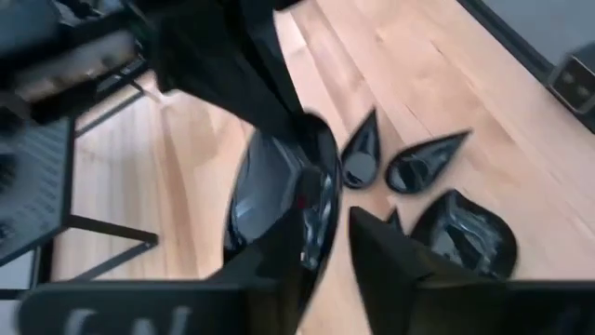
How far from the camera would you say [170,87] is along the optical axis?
15.0cm

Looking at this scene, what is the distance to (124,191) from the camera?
0.49 metres

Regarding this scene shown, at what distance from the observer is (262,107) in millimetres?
143

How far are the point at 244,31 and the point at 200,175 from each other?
0.33 meters

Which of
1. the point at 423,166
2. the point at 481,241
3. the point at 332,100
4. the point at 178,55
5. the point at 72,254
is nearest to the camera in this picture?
the point at 178,55

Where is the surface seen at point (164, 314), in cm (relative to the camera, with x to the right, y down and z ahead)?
(-1.6, 1.7, 3.5)

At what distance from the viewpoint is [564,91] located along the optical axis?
0.935 ft

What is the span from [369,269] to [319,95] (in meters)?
0.36

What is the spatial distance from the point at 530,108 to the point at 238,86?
317 millimetres

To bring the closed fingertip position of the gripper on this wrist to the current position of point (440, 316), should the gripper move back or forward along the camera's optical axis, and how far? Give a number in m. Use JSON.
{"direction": "back", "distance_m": 0.060}

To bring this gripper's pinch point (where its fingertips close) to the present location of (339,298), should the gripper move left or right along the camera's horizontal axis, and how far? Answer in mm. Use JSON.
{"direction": "right", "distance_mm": 31}

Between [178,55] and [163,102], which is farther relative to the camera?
[163,102]

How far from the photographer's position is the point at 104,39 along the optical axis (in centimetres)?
12.5

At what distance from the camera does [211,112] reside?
48.1cm

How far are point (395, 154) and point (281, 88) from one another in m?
0.22

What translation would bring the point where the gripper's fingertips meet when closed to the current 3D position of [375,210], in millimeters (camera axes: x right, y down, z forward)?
(72, 25, 218)

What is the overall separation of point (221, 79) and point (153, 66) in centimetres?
3.0

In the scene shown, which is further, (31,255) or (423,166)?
(31,255)

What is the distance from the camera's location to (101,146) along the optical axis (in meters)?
0.56

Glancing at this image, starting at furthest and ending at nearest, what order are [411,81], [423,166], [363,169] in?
1. [411,81]
2. [363,169]
3. [423,166]

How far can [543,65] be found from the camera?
1.043 ft

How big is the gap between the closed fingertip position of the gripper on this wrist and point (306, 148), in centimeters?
4.9

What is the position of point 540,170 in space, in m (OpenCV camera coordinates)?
(0.229, 0.000, 0.284)

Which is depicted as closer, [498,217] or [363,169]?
[498,217]

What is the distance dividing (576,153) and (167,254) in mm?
477

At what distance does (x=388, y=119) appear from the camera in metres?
0.36

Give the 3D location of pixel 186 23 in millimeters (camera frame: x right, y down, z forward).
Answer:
(-47, -61, 124)
